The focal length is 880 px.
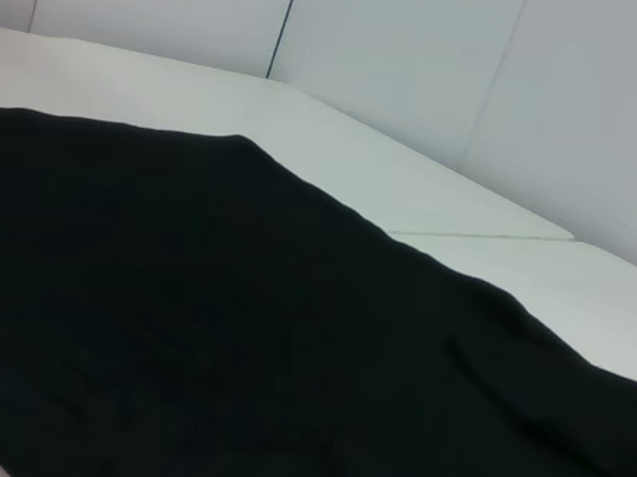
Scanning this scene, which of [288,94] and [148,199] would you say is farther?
[288,94]

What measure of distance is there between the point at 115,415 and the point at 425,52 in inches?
37.75

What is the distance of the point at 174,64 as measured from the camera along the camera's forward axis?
1.206m

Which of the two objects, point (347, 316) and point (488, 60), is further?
point (488, 60)

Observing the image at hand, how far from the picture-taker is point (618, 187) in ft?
3.497

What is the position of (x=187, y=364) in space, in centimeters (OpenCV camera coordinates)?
(-6.5, 6.2, 43.9)

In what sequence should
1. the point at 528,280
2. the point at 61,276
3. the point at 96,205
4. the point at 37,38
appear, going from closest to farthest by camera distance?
the point at 61,276, the point at 96,205, the point at 528,280, the point at 37,38

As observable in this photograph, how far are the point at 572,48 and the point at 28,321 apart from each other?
0.862m

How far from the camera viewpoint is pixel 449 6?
3.989 ft

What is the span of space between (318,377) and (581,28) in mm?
777

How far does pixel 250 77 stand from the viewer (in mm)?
1328

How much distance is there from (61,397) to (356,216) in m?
0.429

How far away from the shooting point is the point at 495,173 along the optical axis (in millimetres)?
1174

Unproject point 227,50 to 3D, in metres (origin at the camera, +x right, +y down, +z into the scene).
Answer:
(-0.139, -0.287, 1.334)

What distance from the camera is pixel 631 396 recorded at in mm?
585

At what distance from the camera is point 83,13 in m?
1.164

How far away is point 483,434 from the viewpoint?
0.479m

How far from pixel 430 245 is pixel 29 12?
24.90 inches

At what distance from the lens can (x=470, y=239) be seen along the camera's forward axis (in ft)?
2.889

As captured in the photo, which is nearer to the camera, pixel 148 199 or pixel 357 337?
pixel 357 337

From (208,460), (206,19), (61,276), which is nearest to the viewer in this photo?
(208,460)

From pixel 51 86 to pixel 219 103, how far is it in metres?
0.250

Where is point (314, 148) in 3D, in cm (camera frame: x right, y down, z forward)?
(-0.5, -10.5, 102.6)
